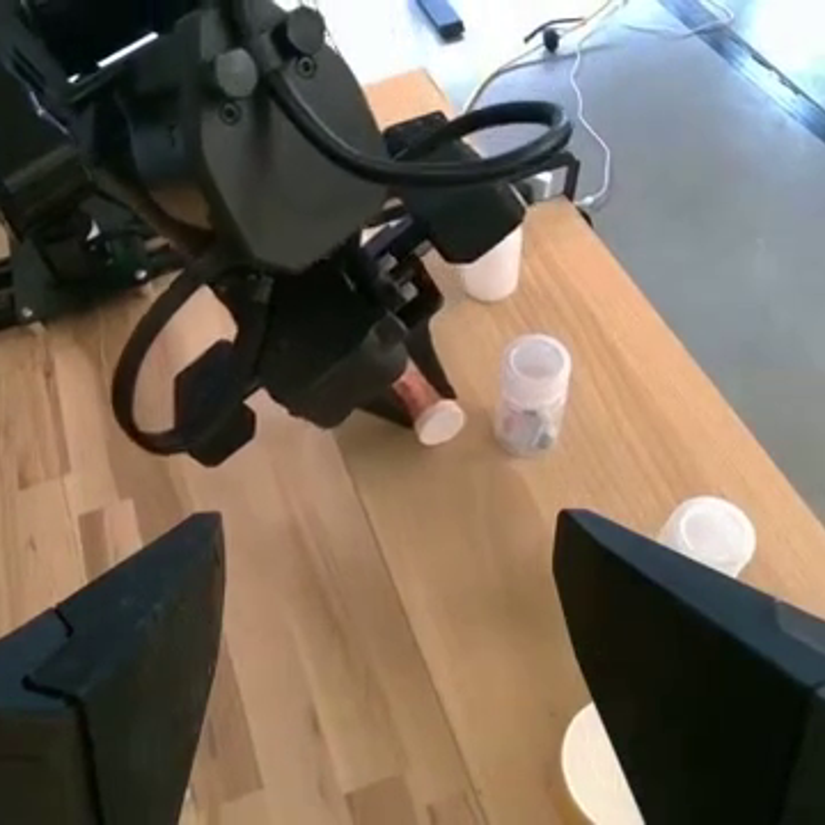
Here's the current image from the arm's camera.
How long is a straight line from the fingertips to the white cap at 711,528?
=> Approx. 0.228 m
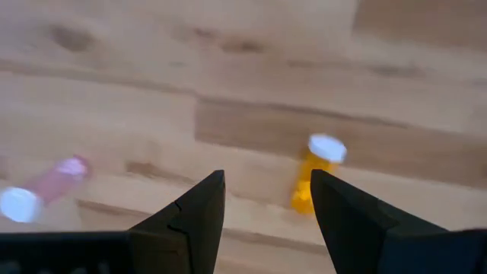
How long is a straight line from the fingertips to the white cap at 327,148?
=> Approx. 0.089 m
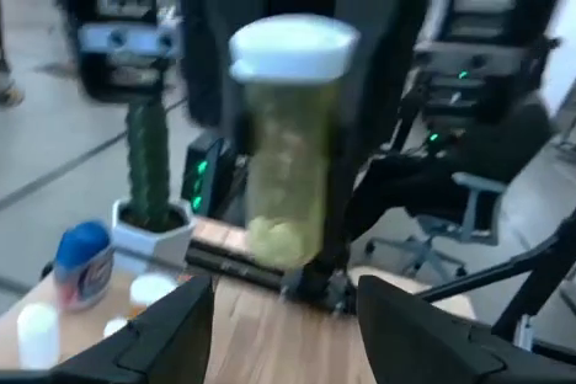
How long is a straight line from the fingertips to the white cap at 40,319?
=> Approx. 0.328 m
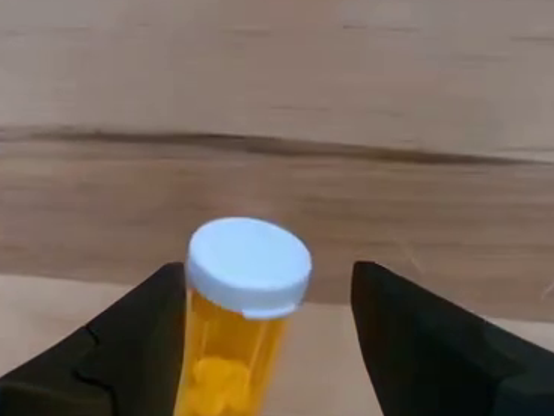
How long is a straight line from the fingertips to the orange bottle at 249,260?
=> Approx. 0.008 m
